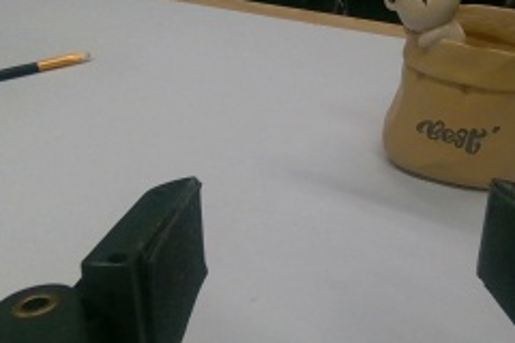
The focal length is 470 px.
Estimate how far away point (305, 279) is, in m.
0.203
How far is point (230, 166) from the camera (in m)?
0.275
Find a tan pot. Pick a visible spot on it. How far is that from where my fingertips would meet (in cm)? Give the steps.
Where the fingertips would meet: at (338, 219), depth ≈ 11.2 cm
Tan pot: at (464, 118), depth ≈ 22.3 cm
Ahead = object depth - fingertip depth = 22.3 - 11.2 = 11.1 cm
Right of the fingertips ≈ 6.9 cm
Down from the fingertips ≈ -4.2 cm
Total distance = √(ahead² + right² + down²) = √(11.1² + 6.9² + (-4.2)²) = 13.7 cm
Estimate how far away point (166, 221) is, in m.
0.081
